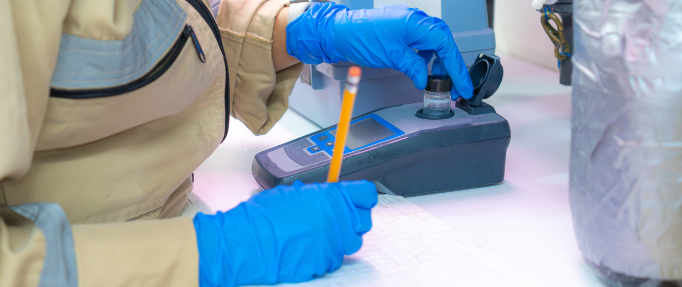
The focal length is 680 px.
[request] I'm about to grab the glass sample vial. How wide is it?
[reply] 2.8cm
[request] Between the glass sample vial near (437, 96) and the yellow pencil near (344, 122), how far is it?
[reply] 24.8cm
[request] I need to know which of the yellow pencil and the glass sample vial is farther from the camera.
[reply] The glass sample vial
